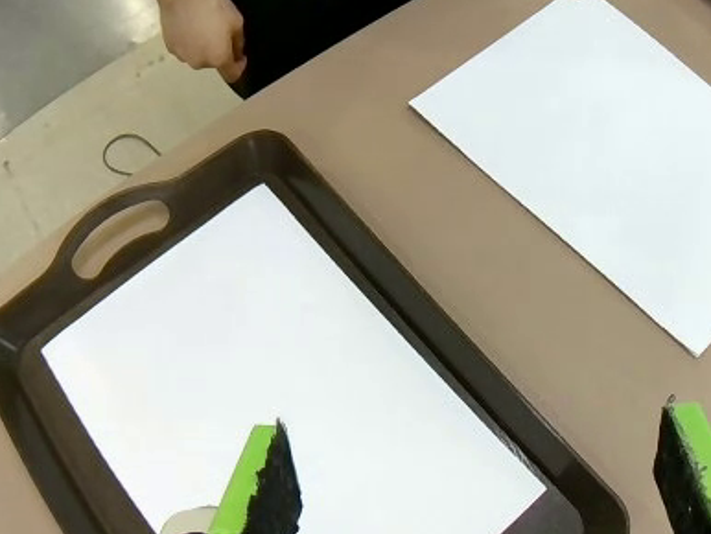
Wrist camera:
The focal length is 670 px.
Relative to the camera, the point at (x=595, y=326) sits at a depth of 44.2cm.
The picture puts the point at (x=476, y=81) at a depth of 53.0cm.
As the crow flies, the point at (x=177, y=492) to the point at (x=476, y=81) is 38.9cm.
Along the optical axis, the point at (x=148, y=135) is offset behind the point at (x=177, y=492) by 115.6cm.
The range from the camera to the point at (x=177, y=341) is 45.2cm.
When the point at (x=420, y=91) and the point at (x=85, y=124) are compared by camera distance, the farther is the point at (x=85, y=124).
